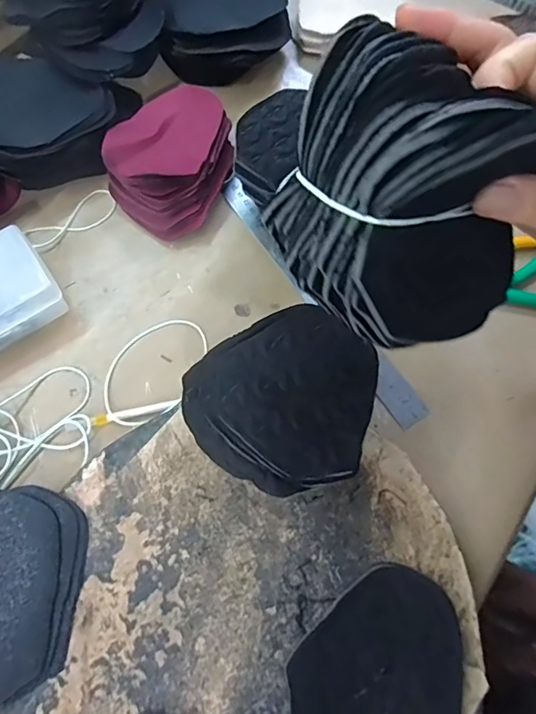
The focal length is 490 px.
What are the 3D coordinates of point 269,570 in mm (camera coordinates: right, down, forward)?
(0, 133, 327)

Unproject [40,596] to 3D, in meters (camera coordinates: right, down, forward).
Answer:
(-0.141, 0.146, 0.311)

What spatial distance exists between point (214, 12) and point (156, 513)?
43.7 centimetres

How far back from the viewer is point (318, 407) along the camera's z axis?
1.001 ft

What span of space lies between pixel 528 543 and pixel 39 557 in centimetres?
94.9

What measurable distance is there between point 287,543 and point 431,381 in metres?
0.16

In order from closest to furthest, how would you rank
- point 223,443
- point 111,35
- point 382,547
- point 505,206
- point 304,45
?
point 505,206
point 223,443
point 382,547
point 111,35
point 304,45

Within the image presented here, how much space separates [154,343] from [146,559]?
0.503ft

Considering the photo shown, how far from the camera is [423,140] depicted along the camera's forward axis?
0.17 m

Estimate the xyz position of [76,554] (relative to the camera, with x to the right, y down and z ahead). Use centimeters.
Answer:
(-12.4, 12.5, 32.4)

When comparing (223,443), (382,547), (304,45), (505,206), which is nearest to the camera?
(505,206)

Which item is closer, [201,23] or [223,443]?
[223,443]

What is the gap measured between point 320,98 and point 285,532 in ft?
0.85

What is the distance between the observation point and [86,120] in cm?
39.5

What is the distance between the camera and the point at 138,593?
12.64 inches

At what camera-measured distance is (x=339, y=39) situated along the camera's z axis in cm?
19.1

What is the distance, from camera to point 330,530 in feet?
1.10

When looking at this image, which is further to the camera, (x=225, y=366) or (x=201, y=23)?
(x=201, y=23)

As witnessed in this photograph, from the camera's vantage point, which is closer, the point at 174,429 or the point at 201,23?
the point at 174,429

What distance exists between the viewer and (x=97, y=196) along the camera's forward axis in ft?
1.38

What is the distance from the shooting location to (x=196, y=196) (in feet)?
1.29

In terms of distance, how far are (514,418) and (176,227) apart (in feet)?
0.98

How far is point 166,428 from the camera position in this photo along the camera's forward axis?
1.162ft
